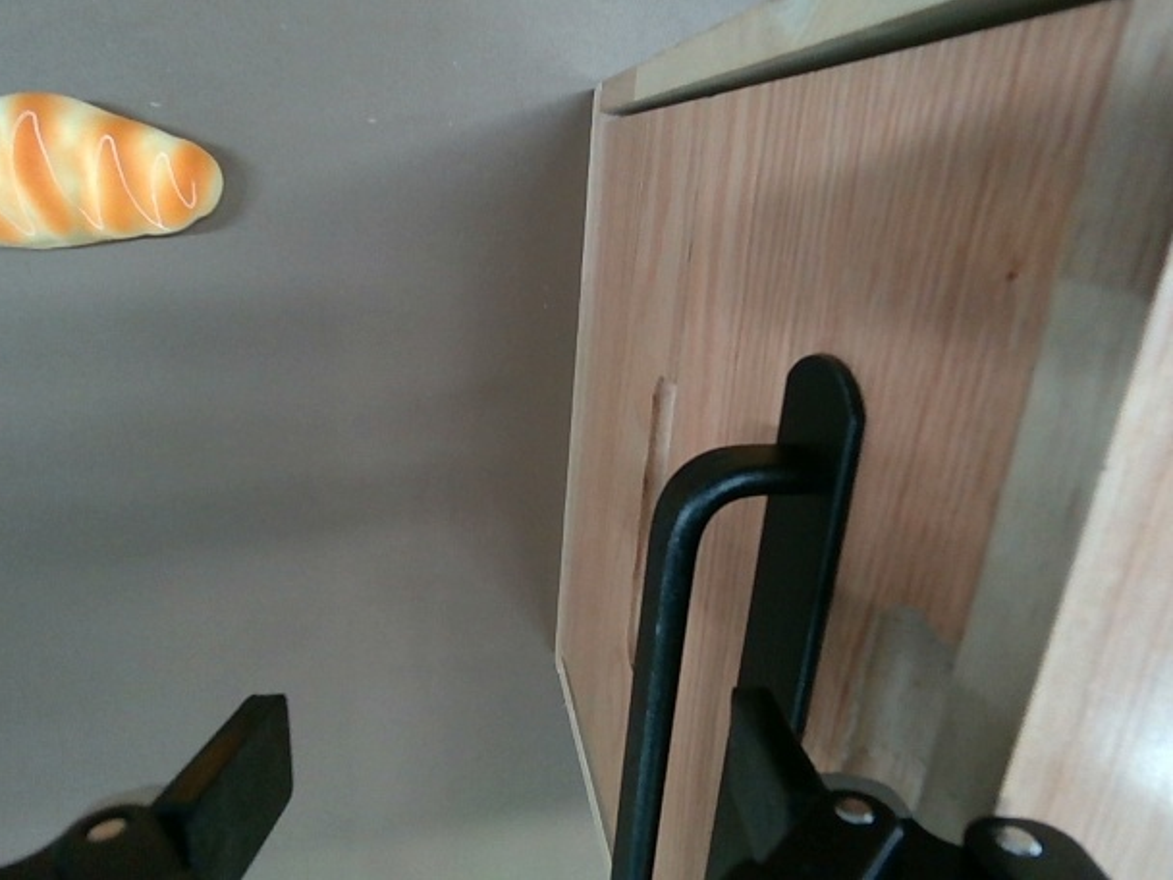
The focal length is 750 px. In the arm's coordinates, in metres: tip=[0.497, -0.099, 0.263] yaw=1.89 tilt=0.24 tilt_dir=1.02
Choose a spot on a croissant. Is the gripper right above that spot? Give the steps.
Croissant: pixel (43, 170)
Going straight down, the gripper lands at: (458, 361)
Error right in the image: about -0.169 m
Error up in the image: about 0.101 m
Image right, in the arm's axes = (cos(yaw), sin(yaw)) = (cos(1.89), sin(1.89)) = (-0.314, 0.949)
Image up, in the arm's axes = (-sin(yaw), cos(yaw)) = (-0.949, -0.314)
Move = error right * image right + error up * image up = -0.169 * (-0.314, 0.949) + 0.101 * (-0.949, -0.314) = (-0.043, -0.192) m
Goal = tip + move = (0.497, -0.099) + (-0.043, -0.192) = (0.454, -0.291) m
Length of the move = sqrt((-0.043)^2 + (-0.192)^2) = 0.197 m
Lined up (within 0.02 m)? 0.197 >= 0.02, so no
